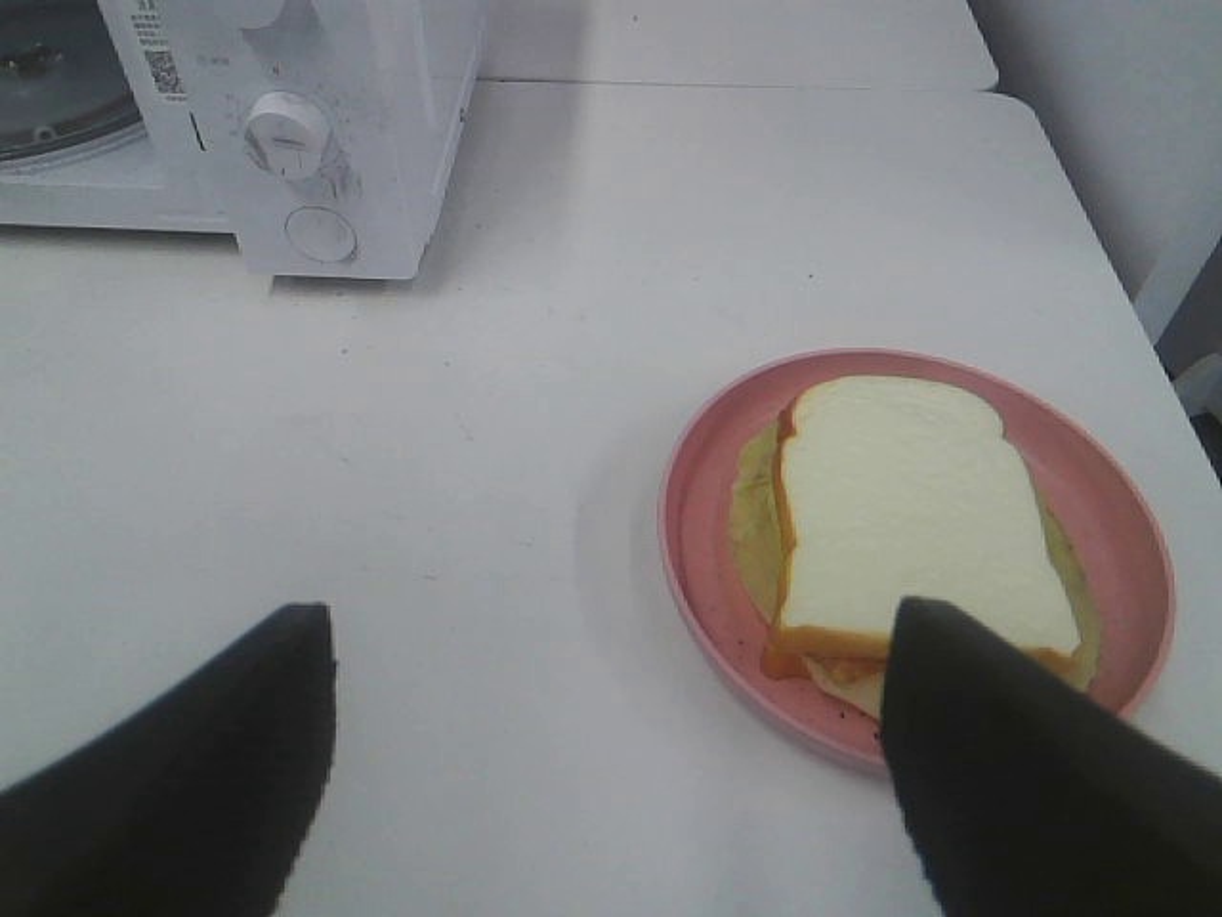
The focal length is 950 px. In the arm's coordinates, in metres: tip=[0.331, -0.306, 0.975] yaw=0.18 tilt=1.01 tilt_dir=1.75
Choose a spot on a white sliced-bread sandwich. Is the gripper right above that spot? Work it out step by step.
White sliced-bread sandwich: pixel (917, 516)
Where the gripper would land: below the image
Gap right in the image ≈ 0.128 m
Gap up in the image ≈ 0.149 m
Image right, in the arm's axes = (cos(yaw), sin(yaw)) = (cos(0.18), sin(0.18)) = (0.984, 0.179)
Image up, in the arm's axes = (-sin(yaw), cos(yaw)) = (-0.179, 0.984)
Move = gap right × image right + gap up × image up = 0.128 × (0.984, 0.179) + 0.149 × (-0.179, 0.984) = (0.099, 0.170) m
Target = tip + move = (0.331, -0.306) + (0.099, 0.170) = (0.430, -0.136) m
Distance to move = √(0.099² + 0.170²) = 0.197 m
Lined up (within 0.02 m)? 0.197 ≥ 0.02, so no
